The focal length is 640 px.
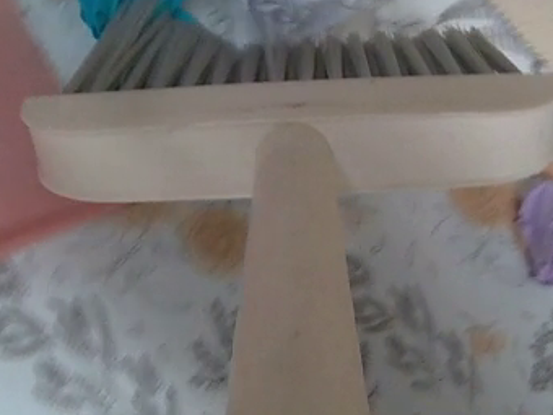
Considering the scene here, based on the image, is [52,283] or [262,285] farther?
[52,283]

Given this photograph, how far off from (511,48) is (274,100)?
21.7 centimetres

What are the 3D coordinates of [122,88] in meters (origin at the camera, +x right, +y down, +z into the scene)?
(-0.048, -0.037, 0.199)

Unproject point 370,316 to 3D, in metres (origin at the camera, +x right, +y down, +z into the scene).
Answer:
(0.041, 0.048, 0.277)

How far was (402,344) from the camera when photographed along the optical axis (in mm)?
282

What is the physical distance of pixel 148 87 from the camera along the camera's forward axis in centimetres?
20.2

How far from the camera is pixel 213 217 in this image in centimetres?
25.5

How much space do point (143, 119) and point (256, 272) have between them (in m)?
0.072

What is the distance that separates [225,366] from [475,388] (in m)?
0.126

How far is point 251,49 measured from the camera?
224mm

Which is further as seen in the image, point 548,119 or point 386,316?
point 386,316

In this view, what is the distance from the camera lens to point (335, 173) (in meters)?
0.174

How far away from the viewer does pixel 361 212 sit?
0.284 m

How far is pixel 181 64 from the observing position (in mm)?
209

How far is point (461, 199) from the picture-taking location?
310 mm

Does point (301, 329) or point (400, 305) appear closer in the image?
point (301, 329)

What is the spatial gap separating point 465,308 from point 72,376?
0.589ft
